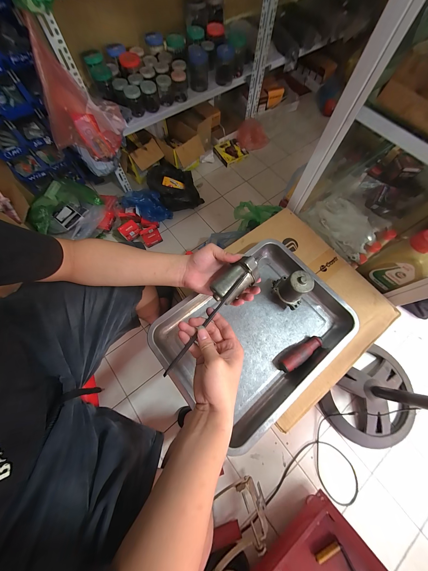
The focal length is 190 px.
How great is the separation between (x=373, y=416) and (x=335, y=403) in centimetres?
12.2

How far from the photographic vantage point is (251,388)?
15.93 inches

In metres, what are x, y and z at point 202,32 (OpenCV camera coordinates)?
(-0.060, -1.357, 1.021)

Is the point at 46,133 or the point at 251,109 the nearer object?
the point at 46,133

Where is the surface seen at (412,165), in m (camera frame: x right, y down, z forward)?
(0.585, -0.353, 0.561)

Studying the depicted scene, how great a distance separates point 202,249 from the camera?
35.6 centimetres

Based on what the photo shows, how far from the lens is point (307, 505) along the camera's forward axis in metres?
0.644

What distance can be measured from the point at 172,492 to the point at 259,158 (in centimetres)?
159.7

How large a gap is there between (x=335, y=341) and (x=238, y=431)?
0.272m

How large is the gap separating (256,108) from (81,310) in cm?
168.9

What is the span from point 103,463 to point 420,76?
763 mm

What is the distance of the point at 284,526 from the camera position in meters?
0.668

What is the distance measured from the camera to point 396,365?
0.819 meters

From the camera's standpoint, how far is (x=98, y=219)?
0.919 meters

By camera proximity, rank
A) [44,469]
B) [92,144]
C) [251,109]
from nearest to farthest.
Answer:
[44,469], [92,144], [251,109]

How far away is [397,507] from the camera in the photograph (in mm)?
703

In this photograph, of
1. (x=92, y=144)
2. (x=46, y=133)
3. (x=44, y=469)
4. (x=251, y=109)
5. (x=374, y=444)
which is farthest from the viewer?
(x=251, y=109)

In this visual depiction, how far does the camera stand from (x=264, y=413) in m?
0.367

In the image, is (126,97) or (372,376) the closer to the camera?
(372,376)

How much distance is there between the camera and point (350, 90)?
0.328 meters

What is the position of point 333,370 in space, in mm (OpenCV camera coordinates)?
(263, 188, 419)

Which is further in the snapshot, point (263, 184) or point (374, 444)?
point (263, 184)

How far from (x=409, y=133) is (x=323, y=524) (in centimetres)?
105.7
